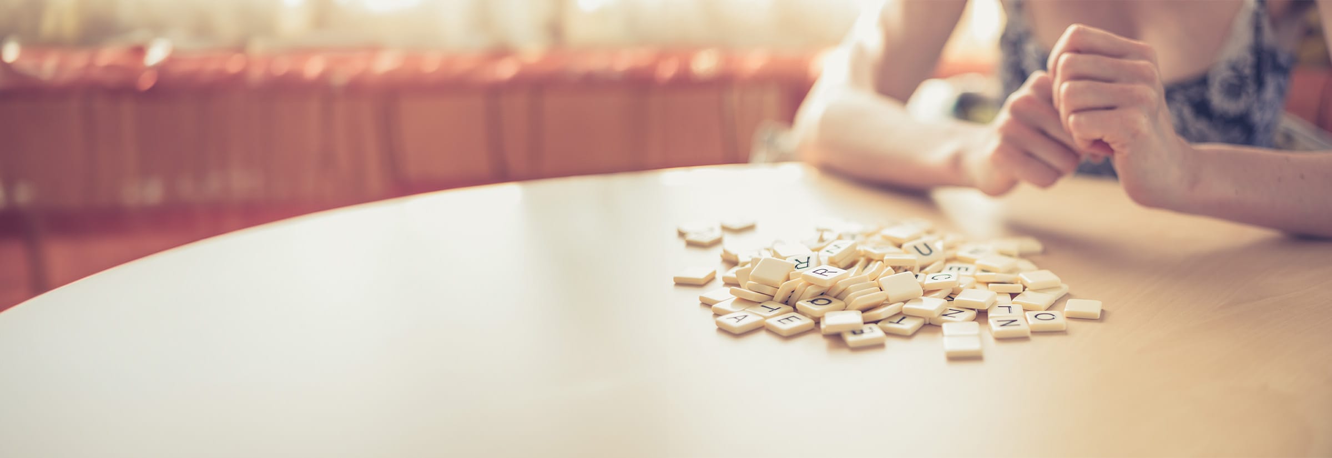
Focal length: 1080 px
camera-to-point (1091, 66) distance - 25.0 inches
the pile of scrabble tiles compared to point (922, 184), nearer - the pile of scrabble tiles
Euclidean distance point (1091, 66) to the pile of scrabble tiles located at (882, 284) - 8.2 inches
point (1216, 200) z-depth - 26.3 inches
depth to point (1290, 236) - 26.4 inches
Euclidean point (922, 184)–point (1290, 236) - 9.6 inches
